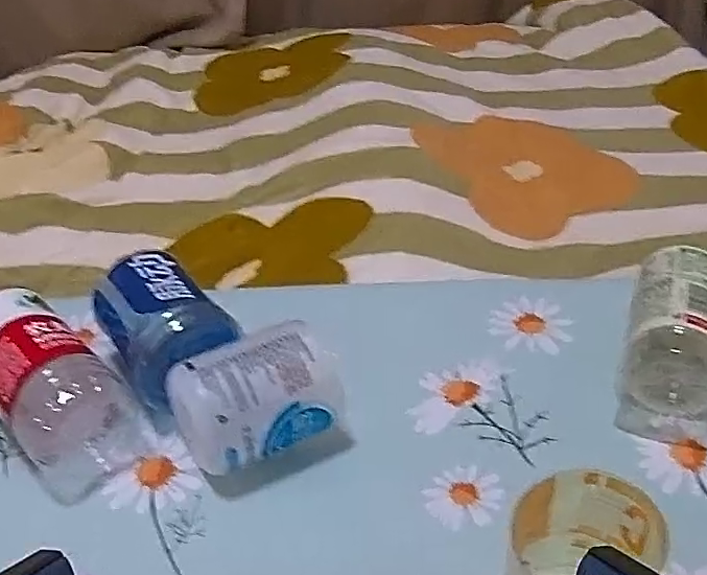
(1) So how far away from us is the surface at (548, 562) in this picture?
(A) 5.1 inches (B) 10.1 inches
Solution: B
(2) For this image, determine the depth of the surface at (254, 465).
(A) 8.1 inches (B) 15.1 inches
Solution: B
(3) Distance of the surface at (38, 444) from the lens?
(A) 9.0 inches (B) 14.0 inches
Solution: B
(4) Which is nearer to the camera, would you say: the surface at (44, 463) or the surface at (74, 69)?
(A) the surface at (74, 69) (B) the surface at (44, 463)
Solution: B
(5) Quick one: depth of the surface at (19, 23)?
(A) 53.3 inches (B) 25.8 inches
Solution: A
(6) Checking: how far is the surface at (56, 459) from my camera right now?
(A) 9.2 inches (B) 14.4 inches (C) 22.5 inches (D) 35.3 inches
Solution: B
